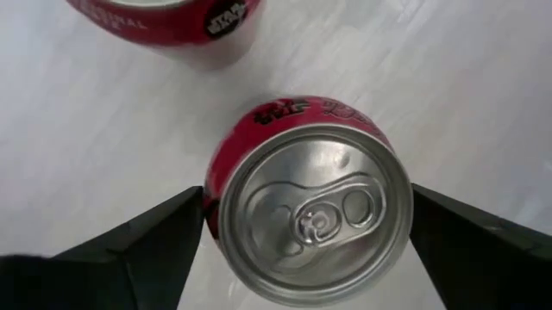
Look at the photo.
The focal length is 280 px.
The distance between the lens and pixel <411, 253> is 0.240 metres.
Seen from the camera, the red can @ <307, 207> lies at a depth of 0.086 metres.
Between the red can @ <307, 207> and pixel <103, 241>, the distance is 0.054 metres.
